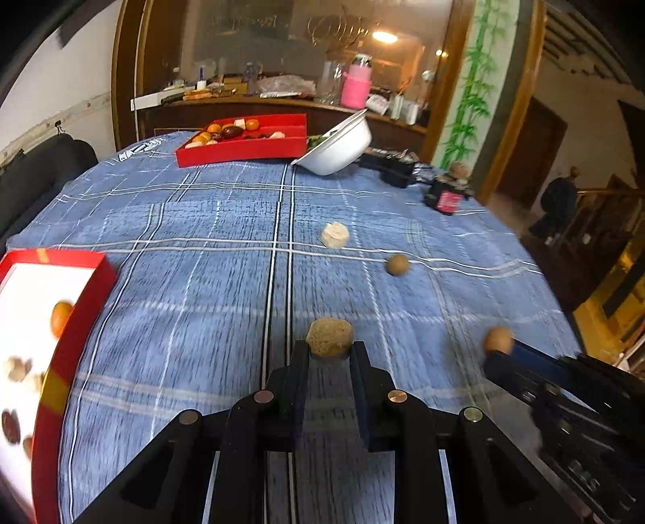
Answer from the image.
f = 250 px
What distance is pixel (207, 230) from the camera at?
Answer:
Roughly 23.4 centimetres
depth of pixel (137, 241)
Answer:
Roughly 20.6 centimetres
Estimate depth: pixel (358, 264).
Answer:
Roughly 23.4 centimetres
Of the two, pixel (130, 355) and pixel (413, 287), which one is farther back?
Answer:
Pixel (413, 287)
